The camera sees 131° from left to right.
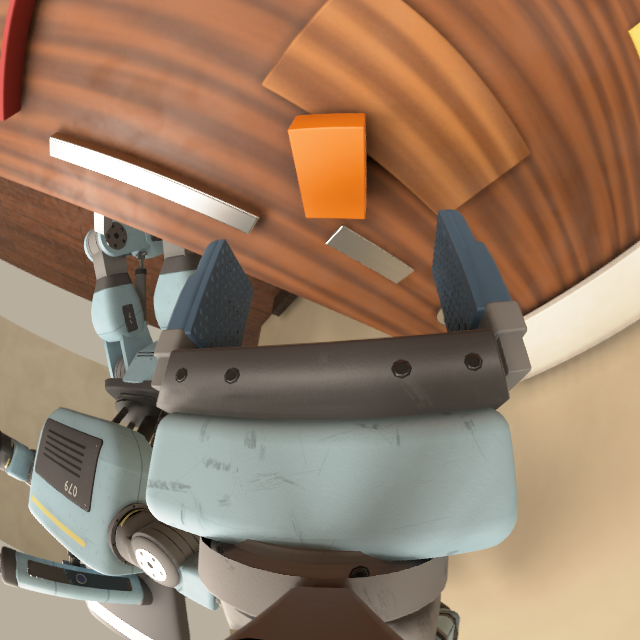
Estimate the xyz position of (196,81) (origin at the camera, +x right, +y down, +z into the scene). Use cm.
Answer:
(-6.7, -13.0, 10.2)

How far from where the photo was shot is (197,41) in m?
0.081

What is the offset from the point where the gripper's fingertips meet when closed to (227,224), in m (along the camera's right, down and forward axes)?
(-0.070, -0.034, 0.051)

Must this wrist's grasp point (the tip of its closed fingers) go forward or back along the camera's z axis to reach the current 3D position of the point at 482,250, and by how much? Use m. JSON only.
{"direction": "back", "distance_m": 0.042}

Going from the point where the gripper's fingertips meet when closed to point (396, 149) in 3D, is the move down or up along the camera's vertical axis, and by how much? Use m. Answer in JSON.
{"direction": "up", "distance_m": 0.063}

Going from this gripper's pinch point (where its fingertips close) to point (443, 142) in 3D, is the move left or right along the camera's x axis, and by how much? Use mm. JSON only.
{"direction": "right", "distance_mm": 62}

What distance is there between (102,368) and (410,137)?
167.10 inches

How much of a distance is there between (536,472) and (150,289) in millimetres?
2047

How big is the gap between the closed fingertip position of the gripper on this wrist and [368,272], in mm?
106

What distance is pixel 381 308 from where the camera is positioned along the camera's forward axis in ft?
0.877

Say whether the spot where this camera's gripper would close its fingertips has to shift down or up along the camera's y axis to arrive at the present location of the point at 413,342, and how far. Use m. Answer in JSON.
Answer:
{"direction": "down", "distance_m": 0.037}

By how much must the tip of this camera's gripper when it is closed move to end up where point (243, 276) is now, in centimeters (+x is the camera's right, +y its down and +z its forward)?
(-4.6, 0.9, 1.2)

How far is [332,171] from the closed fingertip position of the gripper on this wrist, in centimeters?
4.4

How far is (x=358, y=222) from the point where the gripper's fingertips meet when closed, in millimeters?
72

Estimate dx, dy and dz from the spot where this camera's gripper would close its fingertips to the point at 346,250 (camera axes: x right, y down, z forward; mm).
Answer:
(14, -20, 77)

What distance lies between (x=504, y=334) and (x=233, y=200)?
171 millimetres

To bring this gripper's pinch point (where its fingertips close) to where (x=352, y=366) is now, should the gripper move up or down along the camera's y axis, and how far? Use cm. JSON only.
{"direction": "down", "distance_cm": 4.3}

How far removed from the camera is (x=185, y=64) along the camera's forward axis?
9.2 centimetres

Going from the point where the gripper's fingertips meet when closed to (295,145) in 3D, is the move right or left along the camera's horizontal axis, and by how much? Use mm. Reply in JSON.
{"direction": "left", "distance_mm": 18}

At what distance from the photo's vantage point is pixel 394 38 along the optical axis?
0.078 meters
